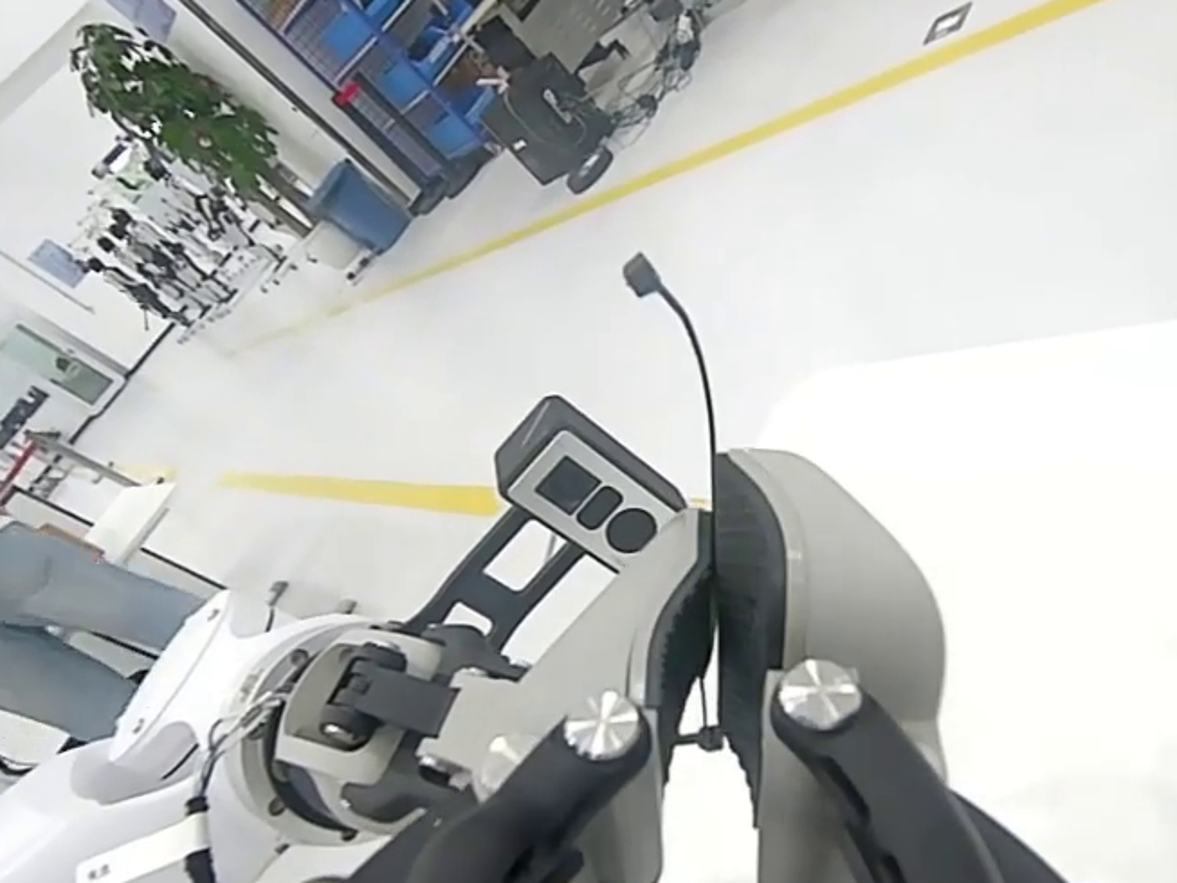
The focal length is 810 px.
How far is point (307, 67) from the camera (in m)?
4.74
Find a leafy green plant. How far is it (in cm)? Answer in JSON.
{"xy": [179, 110], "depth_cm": 475.9}
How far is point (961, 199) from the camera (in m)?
1.88
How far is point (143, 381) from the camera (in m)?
6.03
